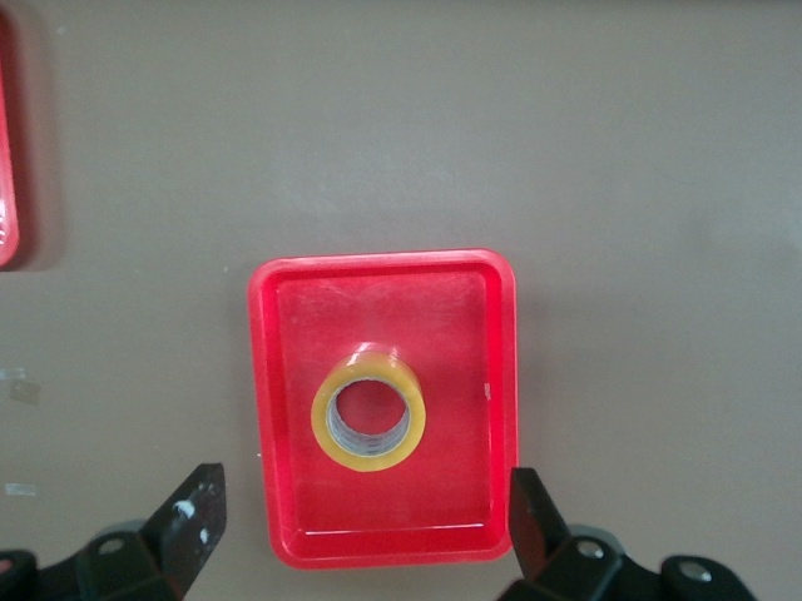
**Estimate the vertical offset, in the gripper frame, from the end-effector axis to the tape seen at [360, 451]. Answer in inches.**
5.1 down

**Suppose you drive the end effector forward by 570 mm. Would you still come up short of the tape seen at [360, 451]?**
no

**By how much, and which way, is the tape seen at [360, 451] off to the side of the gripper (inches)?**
1.2 to the left

